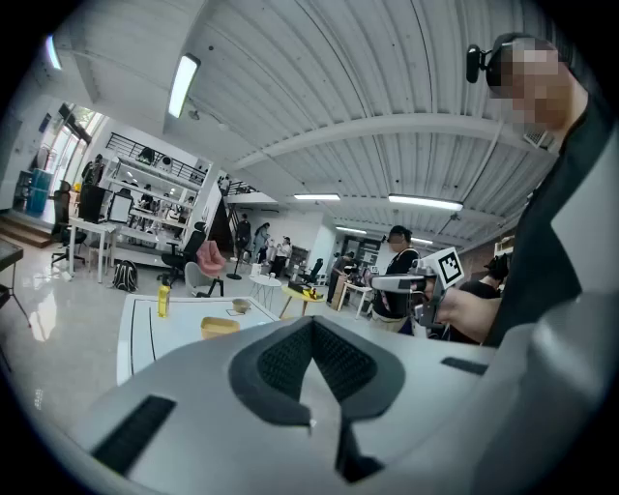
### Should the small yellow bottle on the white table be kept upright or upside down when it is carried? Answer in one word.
Upright

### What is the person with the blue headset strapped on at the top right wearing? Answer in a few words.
The headset is black, with a dark top.

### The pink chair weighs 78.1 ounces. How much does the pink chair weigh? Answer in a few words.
78.1 ounces

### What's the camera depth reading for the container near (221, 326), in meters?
0.57 m

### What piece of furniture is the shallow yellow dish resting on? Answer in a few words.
A white table

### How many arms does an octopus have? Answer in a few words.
Eight arms

